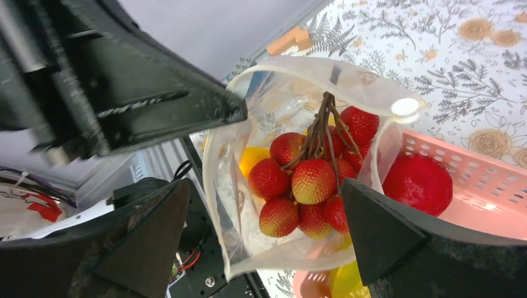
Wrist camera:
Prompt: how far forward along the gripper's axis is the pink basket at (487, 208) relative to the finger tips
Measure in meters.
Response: 0.060 m

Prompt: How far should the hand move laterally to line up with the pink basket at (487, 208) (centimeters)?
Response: right by 24.7 cm

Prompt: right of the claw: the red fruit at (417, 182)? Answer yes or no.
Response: yes

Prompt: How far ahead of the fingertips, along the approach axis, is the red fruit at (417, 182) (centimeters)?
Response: 6.8 cm

